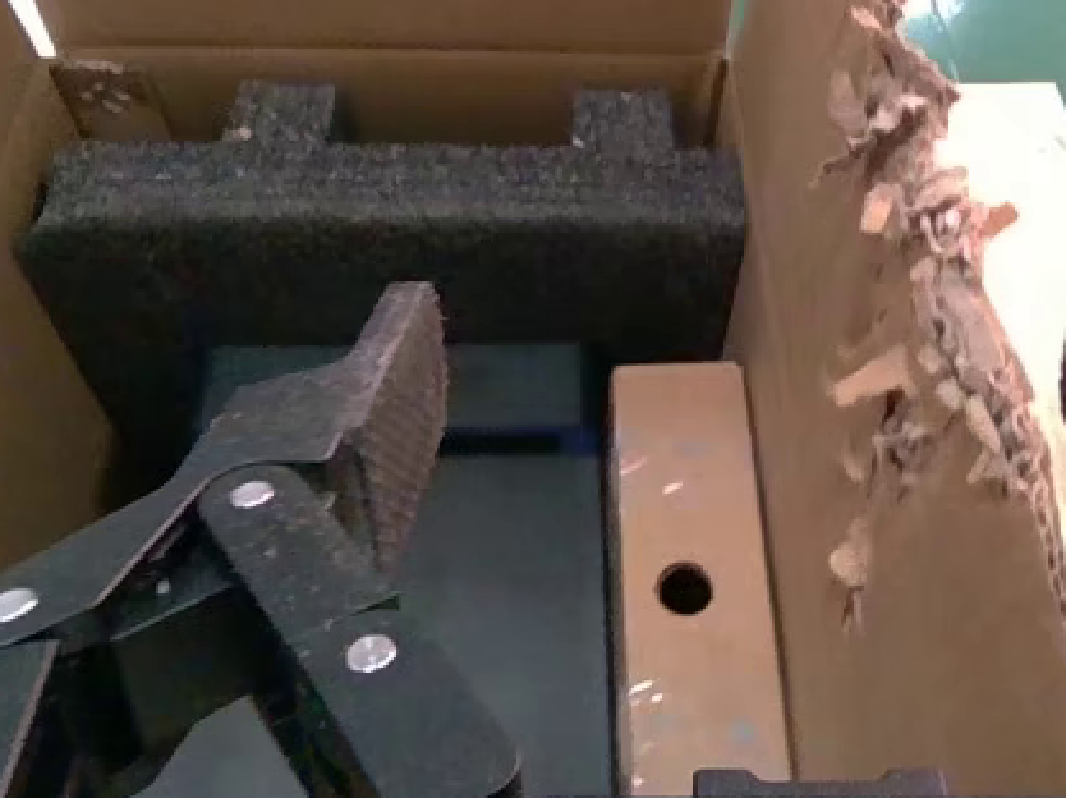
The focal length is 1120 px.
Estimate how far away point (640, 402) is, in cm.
41.7
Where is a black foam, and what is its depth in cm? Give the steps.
Pixel: (233, 239)
Endpoints: (52, 314), (736, 164)
Apparent size = sqrt((736 - 52)^2 + (314 - 164)^2) = 700 px
True size: about 26.6 cm
Depth = focal length * true size / apparent size = 1120 * 26.6 / 700 = 42.6 cm
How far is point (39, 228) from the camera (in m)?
0.39
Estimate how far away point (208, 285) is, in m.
0.42
